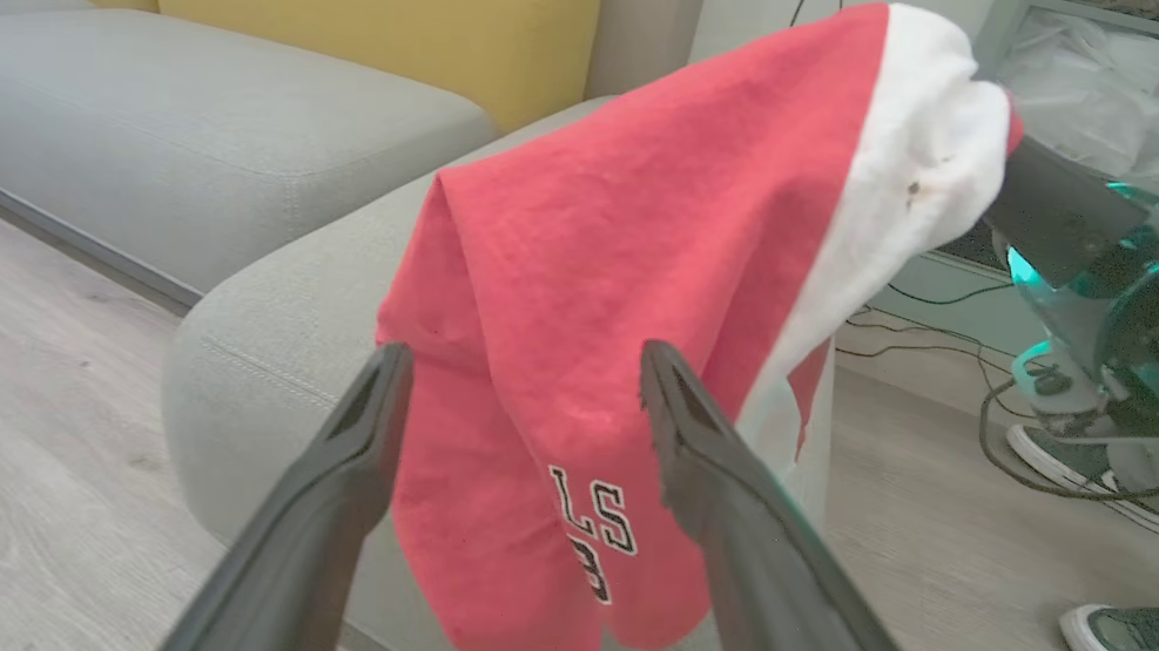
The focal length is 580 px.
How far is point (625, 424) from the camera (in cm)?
13.1
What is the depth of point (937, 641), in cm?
66.7
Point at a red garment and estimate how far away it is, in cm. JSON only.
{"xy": [703, 221], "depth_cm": 13.6}
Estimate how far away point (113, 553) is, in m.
0.62
